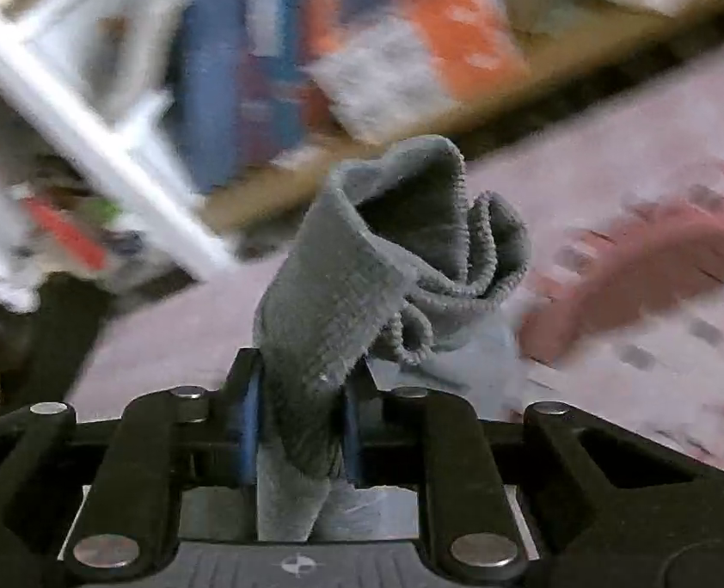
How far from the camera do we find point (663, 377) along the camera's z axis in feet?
0.92

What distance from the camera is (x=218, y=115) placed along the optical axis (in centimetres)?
60.2

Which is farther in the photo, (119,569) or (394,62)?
(394,62)

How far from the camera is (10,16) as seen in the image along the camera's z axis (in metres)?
0.47

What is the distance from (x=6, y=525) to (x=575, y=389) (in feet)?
0.95

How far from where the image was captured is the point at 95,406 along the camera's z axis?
61.2 cm

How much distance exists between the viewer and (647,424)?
0.27m

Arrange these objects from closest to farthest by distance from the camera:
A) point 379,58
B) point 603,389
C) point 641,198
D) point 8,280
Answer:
point 603,389 < point 641,198 < point 379,58 < point 8,280

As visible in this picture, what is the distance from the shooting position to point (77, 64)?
0.58 m

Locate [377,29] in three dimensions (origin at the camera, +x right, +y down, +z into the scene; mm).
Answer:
(15, -207, 476)

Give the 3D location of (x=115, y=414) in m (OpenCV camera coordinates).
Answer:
(-0.231, 0.120, 0.575)

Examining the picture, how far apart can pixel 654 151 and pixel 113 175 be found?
1.511ft

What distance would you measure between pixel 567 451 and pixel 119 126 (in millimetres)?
575

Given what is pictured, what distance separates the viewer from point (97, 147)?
0.54m

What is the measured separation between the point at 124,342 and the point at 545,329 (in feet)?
1.61

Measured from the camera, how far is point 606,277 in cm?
34.0

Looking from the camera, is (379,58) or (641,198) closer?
(641,198)

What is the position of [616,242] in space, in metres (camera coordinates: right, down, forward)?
(0.147, -0.026, 0.351)

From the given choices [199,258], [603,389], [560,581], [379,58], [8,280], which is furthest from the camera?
[8,280]

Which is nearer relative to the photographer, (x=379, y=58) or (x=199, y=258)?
(x=379, y=58)

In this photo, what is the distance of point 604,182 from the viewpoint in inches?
15.25

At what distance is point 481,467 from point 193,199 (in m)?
0.63

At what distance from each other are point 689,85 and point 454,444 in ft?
1.32
